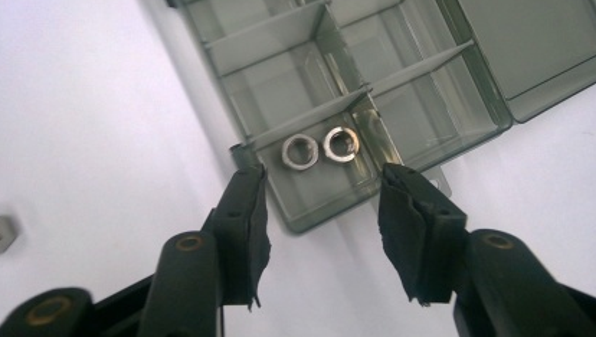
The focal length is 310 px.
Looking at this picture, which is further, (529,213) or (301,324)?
(529,213)

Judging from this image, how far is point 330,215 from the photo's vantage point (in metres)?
0.15

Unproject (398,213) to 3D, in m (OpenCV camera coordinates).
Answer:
(0.027, 0.012, 0.085)

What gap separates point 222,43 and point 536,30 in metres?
0.20

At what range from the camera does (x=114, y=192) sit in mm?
174

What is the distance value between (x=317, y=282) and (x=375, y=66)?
0.14m

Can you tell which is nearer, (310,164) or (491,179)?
(310,164)

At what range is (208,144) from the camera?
0.18 metres

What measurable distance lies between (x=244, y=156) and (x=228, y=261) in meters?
0.08

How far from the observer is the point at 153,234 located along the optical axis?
176 mm

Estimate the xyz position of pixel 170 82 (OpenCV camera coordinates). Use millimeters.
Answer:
(-74, -50, 181)

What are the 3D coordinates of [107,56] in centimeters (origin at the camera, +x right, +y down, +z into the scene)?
(-10.9, -6.4, 17.7)

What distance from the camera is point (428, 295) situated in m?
0.07

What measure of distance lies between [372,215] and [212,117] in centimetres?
11.3

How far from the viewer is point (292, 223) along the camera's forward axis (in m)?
0.18

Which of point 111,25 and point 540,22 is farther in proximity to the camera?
point 540,22

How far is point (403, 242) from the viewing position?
82 mm

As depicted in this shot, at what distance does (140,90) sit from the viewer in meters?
0.18

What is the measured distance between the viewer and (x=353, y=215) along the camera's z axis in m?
0.19

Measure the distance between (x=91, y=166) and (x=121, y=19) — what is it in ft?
0.28

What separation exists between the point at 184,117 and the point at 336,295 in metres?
0.14
